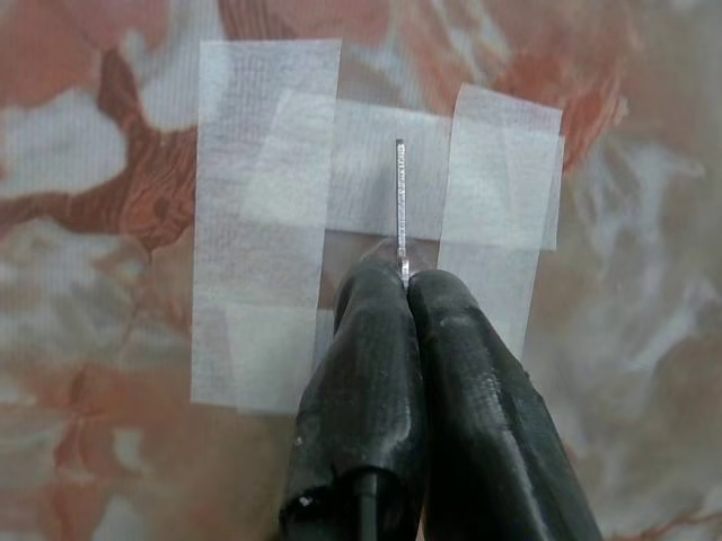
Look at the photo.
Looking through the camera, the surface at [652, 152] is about 5.5 in away.
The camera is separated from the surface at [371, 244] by 5.0 in.
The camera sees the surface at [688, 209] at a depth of 5.8 in.
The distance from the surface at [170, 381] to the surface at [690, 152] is 6.8 in.
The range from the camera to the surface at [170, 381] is 4.9 in.
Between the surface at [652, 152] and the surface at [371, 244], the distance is 3.7 in.
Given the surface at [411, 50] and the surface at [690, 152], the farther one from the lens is the surface at [690, 152].
